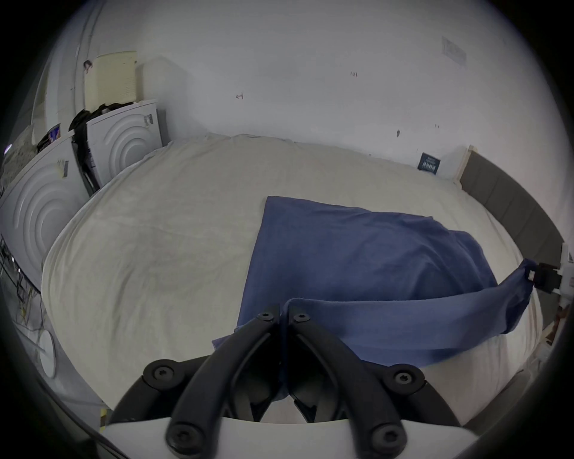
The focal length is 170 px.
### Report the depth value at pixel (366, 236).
32.1 cm

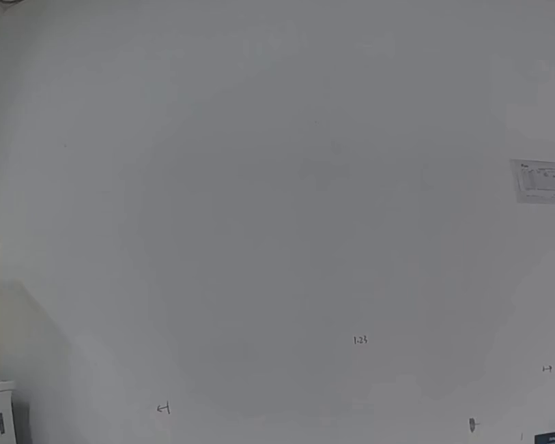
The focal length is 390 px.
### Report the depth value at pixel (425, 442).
95.6 cm

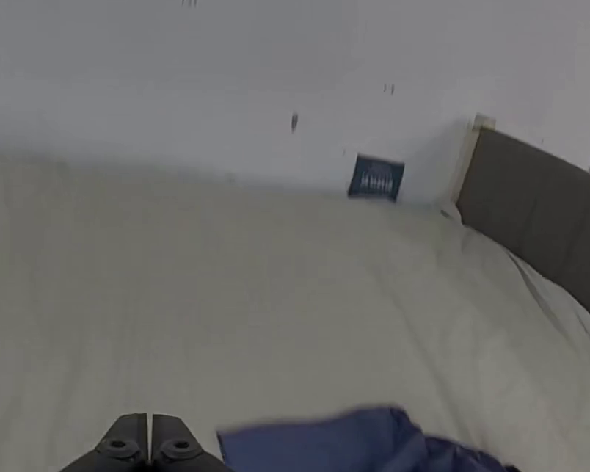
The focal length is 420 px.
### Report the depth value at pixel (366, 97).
120.1 cm

